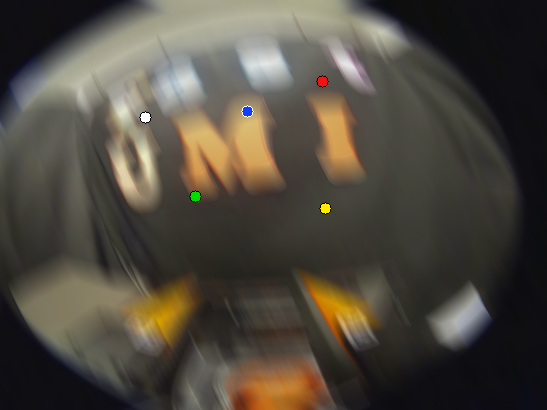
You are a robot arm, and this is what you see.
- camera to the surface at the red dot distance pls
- About 583 mm.
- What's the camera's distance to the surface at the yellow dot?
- The surface at the yellow dot sits about 693 mm away.
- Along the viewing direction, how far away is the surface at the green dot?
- That's 680 mm.
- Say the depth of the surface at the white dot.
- It's about 594 mm away.
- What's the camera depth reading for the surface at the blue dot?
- I'd say 615 mm.
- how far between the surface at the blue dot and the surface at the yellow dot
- About 522 mm apart.
